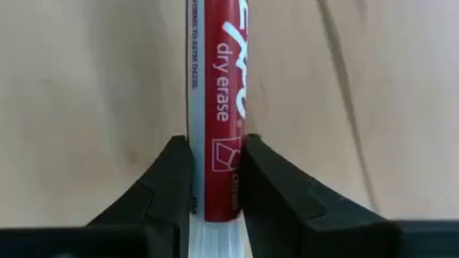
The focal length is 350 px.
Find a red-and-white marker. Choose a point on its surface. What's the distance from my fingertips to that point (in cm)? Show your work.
Where the fingertips would meet: at (221, 153), depth ≈ 10.9 cm
Red-and-white marker: at (215, 66), depth ≈ 8.7 cm
Forward = object depth − fingertip depth = 8.7 − 10.9 = -2.2 cm
Right of the fingertips ≈ -0.4 cm
Down from the fingertips ≈ -2.6 cm
Straight-line distance = √(forward² + right² + down²) = √((-2.2)² + (-0.4)² + (-2.6)²) = 3.4 cm
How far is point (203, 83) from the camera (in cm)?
8.9
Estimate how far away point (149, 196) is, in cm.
6.7
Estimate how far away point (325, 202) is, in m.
0.066
